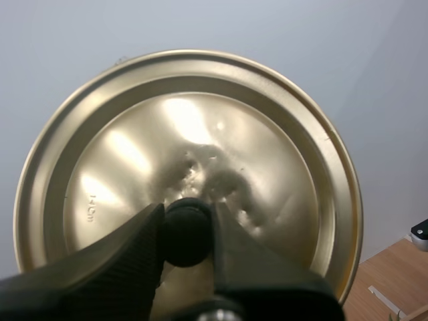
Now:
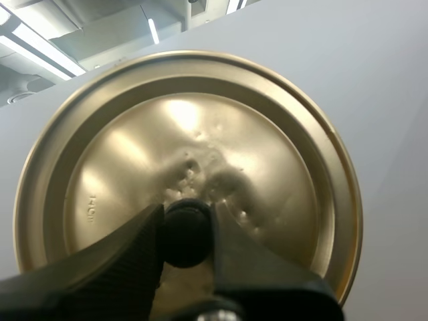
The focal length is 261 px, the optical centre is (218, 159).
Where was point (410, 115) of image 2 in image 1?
[377, 39]
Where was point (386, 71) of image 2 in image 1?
out of view
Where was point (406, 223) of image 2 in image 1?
[357, 156]
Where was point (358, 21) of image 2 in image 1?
out of view
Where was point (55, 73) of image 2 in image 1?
out of view
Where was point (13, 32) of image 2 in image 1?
out of view
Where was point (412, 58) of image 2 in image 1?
out of view
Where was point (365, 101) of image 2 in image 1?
[334, 18]
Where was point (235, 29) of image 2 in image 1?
out of view
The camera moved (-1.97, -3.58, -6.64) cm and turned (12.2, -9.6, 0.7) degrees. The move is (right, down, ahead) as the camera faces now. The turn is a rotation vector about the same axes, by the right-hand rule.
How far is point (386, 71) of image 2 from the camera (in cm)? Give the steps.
In image 1: out of view, so can't triangulate
Depth by eye: about 51.9 cm
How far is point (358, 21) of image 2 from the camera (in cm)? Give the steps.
In image 1: out of view, so can't triangulate
Depth by eye: about 51.3 cm
